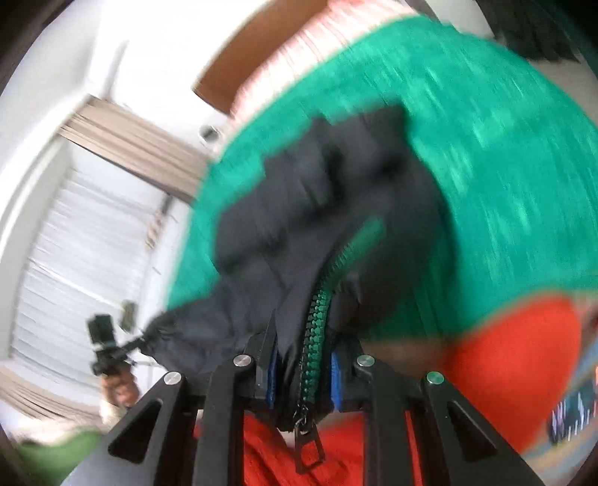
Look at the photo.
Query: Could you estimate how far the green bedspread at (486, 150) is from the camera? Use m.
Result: 0.21
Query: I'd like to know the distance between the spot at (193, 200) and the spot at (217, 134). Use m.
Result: 0.82
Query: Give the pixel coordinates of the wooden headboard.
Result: (247, 64)
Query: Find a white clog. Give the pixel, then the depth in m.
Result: Not in frame
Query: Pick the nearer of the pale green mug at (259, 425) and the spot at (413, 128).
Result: Not found
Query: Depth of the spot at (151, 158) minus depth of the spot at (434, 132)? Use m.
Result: 1.75
